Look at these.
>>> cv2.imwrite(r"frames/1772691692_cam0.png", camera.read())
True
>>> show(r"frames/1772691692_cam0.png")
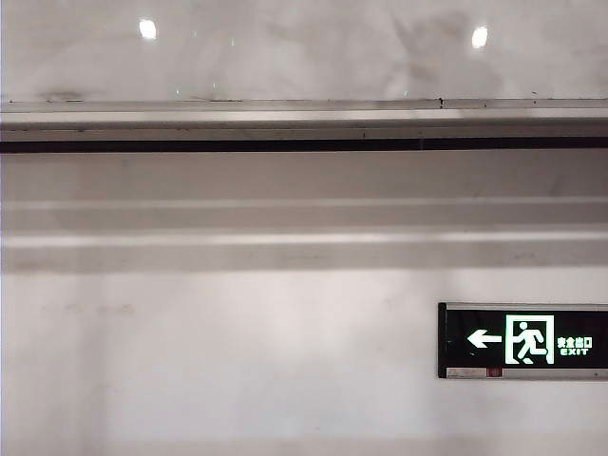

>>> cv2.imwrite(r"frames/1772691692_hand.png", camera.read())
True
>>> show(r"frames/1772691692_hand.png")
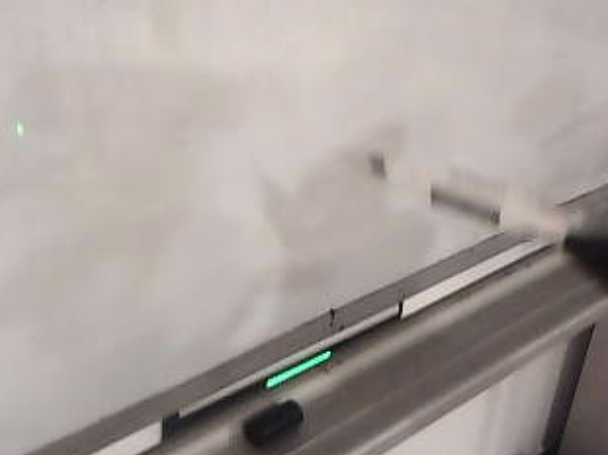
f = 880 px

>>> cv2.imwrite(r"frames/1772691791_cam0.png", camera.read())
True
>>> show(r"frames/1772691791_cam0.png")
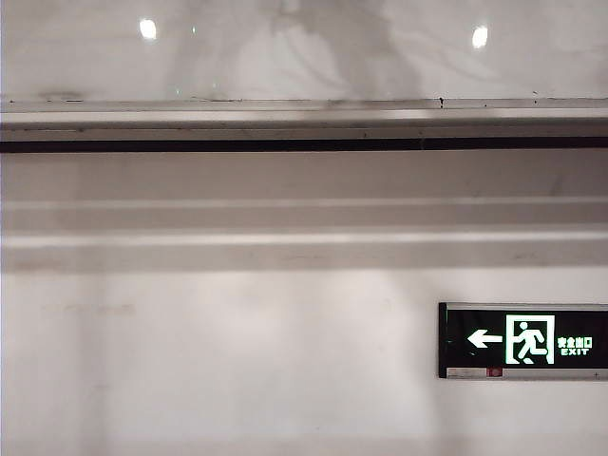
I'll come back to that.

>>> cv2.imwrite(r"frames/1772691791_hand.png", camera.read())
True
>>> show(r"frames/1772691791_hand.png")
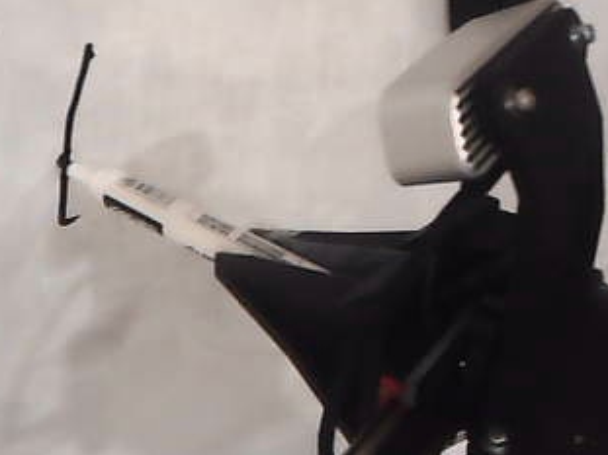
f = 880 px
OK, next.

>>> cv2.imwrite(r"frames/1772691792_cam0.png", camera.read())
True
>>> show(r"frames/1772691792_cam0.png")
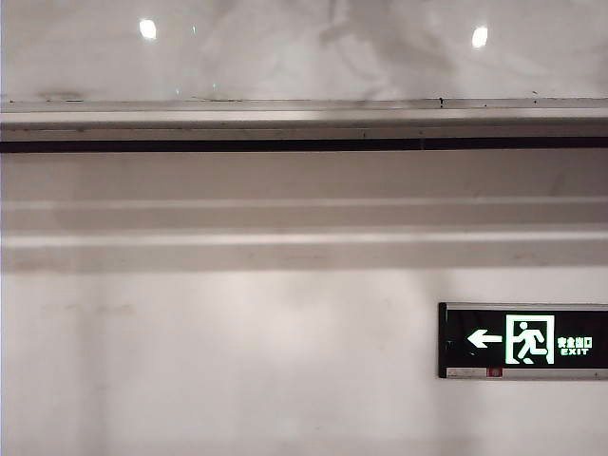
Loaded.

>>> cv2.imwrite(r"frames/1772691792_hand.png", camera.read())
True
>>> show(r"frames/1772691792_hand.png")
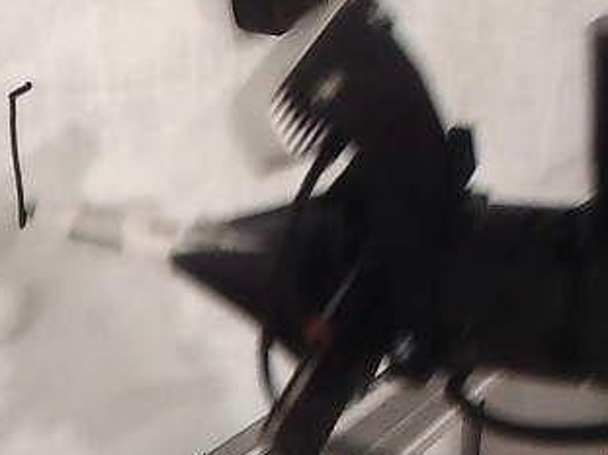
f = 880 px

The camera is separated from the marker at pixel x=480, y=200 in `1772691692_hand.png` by 36 cm.
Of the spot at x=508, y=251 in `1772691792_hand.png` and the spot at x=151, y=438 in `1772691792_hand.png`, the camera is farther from the spot at x=151, y=438 in `1772691792_hand.png`.
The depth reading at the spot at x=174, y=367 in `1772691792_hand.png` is 51 cm.
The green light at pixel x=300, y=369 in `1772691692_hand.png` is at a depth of 53 cm.
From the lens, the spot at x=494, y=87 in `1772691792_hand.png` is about 73 cm away.
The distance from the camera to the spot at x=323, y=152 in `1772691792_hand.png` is 26 cm.
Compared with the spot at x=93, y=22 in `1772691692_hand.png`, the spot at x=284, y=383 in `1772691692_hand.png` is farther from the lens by 20 cm.
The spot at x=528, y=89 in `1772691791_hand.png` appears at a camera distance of 21 cm.
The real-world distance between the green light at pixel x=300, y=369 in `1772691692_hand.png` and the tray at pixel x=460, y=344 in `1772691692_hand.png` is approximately 12 cm.
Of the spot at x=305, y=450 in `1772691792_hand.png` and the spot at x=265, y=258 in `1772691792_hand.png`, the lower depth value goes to the spot at x=305, y=450 in `1772691792_hand.png`.
